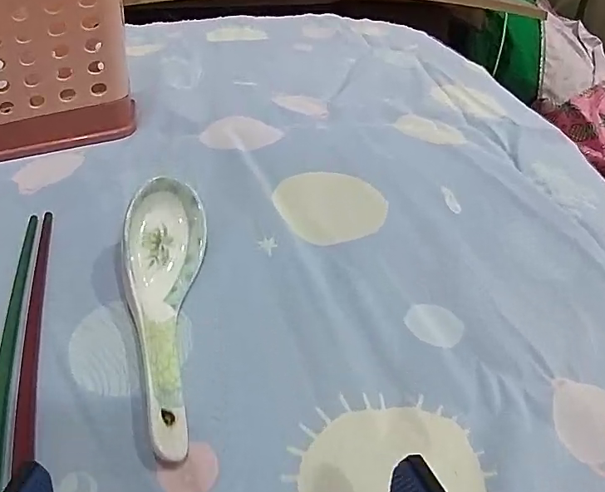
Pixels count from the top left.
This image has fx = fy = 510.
Question: How far does the point at (514, 40) sit from the point at (192, 387), in centimetres?
Answer: 90.3 cm

Question: What's the camera depth reading for the point at (192, 387), in centimetres?
Answer: 16.3 cm

Question: What's the z-distance of the point at (424, 197) from the camera, in centimetres?
Answer: 25.8 cm

